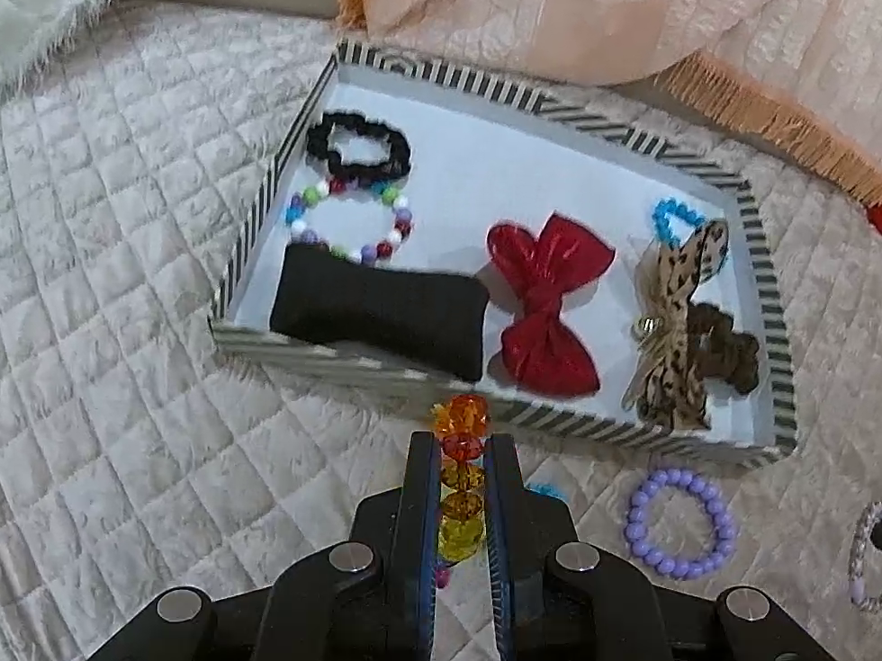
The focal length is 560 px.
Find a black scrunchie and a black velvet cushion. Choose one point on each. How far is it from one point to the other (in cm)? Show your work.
Black scrunchie: pixel (317, 139), depth ≈ 32.4 cm
Black velvet cushion: pixel (427, 318), depth ≈ 26.8 cm
Difference across the image ≈ 13.2 cm
Depth difference = 32.4 - 26.8 = 5.6 cm
Total distance = √(difference across the image² + depth difference²) = √(13.2² + 5.6²) = 14.3 cm
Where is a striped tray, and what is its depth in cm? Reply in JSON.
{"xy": [421, 78], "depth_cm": 36.4}
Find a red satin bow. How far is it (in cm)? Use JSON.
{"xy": [546, 359], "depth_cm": 29.1}
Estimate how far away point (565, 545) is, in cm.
7.8
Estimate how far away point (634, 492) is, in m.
0.28
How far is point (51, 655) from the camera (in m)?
0.17
